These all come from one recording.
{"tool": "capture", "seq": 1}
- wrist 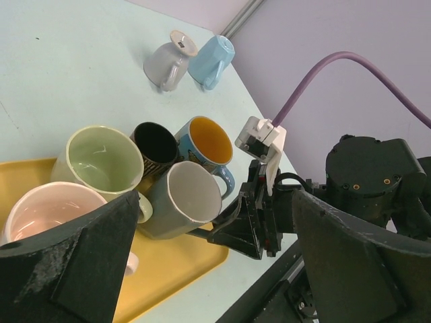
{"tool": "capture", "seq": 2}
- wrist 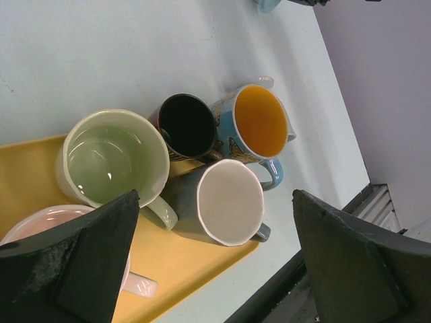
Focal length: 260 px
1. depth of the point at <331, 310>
About 9.9 cm from the camera.
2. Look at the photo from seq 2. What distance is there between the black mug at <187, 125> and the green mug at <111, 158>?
Around 9.2 cm, point to point.
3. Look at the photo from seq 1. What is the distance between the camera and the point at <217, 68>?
63.6 cm.
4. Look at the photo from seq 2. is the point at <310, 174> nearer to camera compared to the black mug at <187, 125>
No
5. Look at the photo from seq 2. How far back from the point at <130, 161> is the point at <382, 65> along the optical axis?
Just about 34.2 cm.
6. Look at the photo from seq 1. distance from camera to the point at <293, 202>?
It's roughly 14.8 cm from the lens.
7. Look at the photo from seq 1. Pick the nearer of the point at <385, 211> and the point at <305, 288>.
The point at <385, 211> is closer to the camera.
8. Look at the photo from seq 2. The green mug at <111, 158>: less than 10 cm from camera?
No
